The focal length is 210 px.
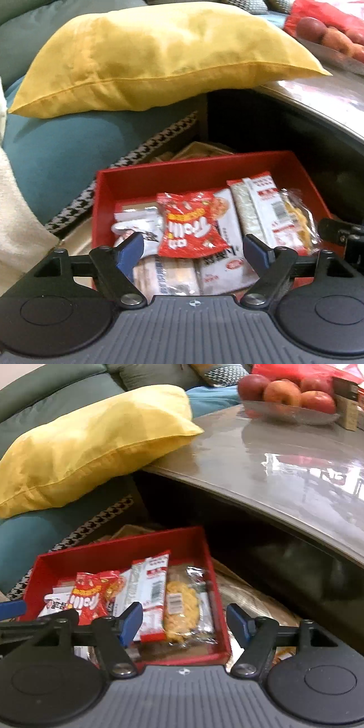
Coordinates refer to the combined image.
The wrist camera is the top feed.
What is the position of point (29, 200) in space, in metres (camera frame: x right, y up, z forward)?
(-0.184, -0.020, 0.202)

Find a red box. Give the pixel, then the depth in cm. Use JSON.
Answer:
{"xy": [195, 171], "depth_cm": 28.5}

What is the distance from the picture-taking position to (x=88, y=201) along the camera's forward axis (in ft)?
0.856

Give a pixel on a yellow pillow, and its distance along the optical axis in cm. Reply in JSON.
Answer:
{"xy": [153, 56], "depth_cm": 20.2}

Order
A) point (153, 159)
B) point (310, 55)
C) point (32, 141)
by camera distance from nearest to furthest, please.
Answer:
point (310, 55) → point (32, 141) → point (153, 159)

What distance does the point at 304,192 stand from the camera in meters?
0.261

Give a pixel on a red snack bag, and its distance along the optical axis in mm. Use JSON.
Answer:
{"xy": [192, 224], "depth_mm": 245}

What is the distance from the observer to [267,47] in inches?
7.23

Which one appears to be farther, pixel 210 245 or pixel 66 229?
pixel 66 229

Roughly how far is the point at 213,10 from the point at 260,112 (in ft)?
0.612

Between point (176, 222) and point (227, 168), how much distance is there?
0.109 metres

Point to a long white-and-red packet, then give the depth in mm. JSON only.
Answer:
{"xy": [262, 206], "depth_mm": 238}

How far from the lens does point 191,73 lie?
0.200 meters

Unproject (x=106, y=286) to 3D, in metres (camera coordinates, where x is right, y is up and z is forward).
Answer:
(-0.029, -0.039, 0.069)

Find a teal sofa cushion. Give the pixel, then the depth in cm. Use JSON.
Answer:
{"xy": [63, 148], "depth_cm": 22.6}

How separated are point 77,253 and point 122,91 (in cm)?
23.3

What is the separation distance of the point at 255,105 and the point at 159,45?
0.161m

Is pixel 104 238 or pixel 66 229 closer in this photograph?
pixel 104 238

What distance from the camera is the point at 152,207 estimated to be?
28.4cm

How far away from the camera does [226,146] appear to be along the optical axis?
0.391m

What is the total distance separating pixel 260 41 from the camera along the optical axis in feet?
0.601

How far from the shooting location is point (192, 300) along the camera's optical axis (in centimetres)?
6.0
